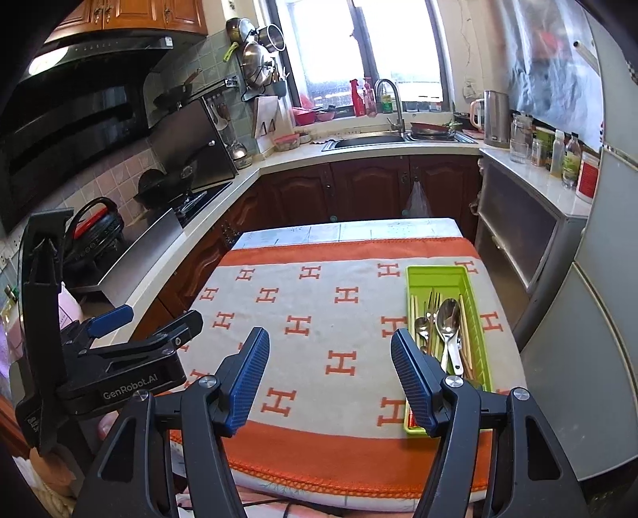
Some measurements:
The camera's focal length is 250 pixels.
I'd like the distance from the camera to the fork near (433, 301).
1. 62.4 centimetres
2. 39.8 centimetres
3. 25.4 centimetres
2

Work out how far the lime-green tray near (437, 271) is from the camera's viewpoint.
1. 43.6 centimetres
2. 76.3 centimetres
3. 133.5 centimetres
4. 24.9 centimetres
1

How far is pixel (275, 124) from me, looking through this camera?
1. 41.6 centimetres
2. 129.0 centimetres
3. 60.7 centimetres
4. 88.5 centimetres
2

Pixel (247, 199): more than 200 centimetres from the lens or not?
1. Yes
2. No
2

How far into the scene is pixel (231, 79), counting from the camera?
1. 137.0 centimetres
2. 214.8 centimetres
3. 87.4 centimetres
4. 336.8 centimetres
3

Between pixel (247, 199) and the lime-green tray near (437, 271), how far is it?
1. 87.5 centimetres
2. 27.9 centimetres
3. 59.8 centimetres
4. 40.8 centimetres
1

